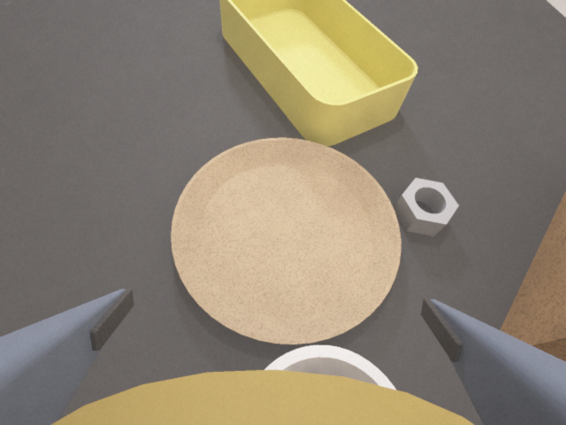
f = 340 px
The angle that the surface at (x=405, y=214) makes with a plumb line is 0 deg.
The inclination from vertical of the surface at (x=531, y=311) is 0 deg.
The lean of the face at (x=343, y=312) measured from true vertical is 58 deg.
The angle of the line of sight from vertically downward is 31 deg.
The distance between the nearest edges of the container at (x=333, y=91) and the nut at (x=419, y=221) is 6 cm.
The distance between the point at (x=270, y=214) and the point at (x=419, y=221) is 9 cm.
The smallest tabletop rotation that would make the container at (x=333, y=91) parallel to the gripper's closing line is 58 deg.
